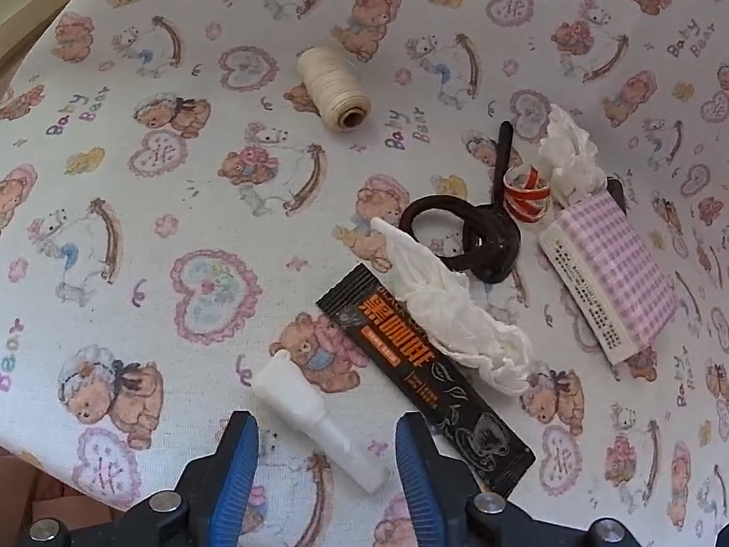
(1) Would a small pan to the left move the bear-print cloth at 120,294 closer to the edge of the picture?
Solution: No.
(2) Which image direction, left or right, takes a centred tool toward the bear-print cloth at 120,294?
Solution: Left.
